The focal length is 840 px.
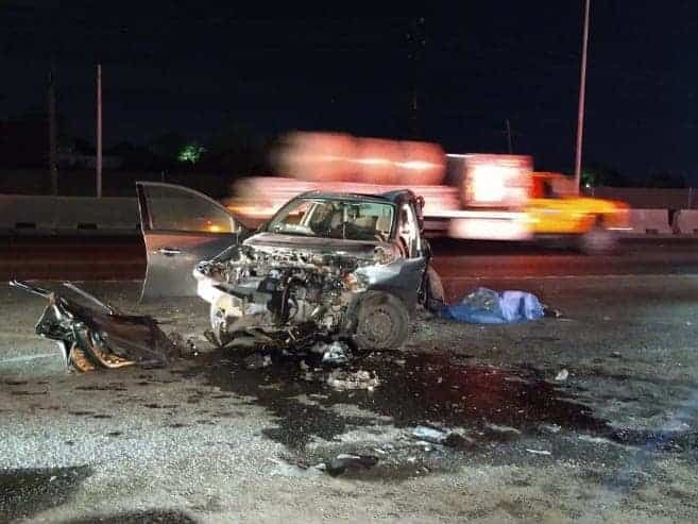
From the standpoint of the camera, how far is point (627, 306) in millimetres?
13375

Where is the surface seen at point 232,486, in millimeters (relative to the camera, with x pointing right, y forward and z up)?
(-715, 5145, -1372)

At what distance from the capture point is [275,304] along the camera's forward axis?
29.2 ft

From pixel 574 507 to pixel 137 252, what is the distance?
620 inches

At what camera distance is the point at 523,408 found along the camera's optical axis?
721 centimetres

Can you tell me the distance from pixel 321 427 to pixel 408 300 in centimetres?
333

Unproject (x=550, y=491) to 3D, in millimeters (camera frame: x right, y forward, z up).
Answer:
(1255, 5227, -1427)

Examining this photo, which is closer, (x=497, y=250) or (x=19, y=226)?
(x=497, y=250)

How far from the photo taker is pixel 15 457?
5.59 metres

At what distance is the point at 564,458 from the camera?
19.3 ft

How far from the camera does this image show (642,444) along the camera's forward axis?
6297mm

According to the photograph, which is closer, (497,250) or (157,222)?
(157,222)

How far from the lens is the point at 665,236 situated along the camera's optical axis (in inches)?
1266

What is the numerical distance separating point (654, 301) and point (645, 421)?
25.1ft

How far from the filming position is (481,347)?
981 cm

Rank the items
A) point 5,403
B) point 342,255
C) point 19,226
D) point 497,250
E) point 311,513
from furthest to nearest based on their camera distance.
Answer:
1. point 19,226
2. point 497,250
3. point 342,255
4. point 5,403
5. point 311,513

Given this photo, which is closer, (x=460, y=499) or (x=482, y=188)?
(x=460, y=499)

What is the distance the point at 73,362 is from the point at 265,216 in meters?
16.5

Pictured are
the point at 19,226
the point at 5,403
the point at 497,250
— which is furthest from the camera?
the point at 19,226

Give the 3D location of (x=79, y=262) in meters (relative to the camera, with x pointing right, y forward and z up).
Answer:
(-5.36, 16.69, 0.00)

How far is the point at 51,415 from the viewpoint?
259 inches

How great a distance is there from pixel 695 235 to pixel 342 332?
27.9 metres

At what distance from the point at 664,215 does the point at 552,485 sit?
102ft
